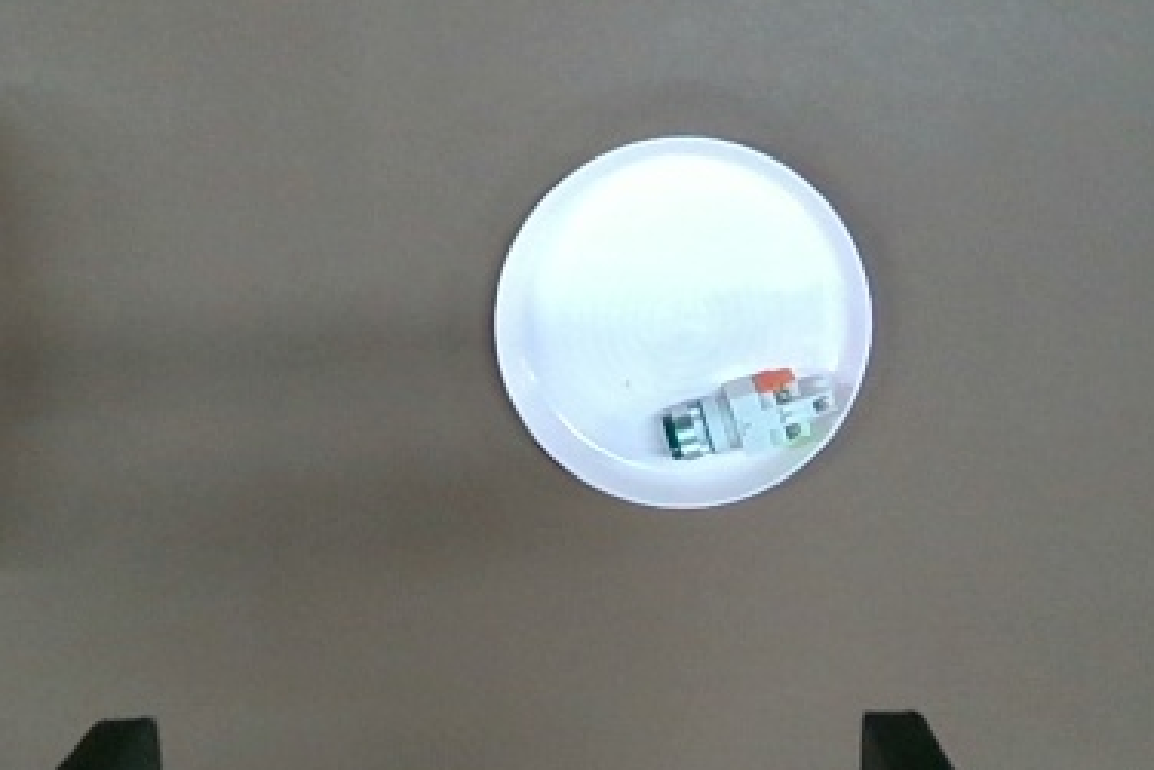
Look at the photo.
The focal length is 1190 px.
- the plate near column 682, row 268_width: 185 mm
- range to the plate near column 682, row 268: 594 mm
